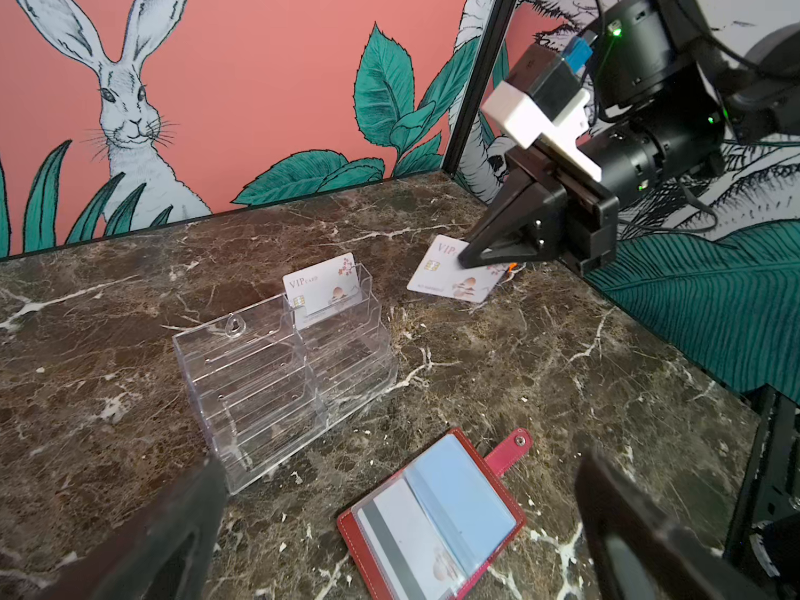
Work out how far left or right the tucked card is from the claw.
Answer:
About 1.0 centimeters to the right, I think.
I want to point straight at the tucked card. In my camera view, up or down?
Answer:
That's a move down.
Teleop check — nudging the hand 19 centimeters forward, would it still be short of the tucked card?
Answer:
no
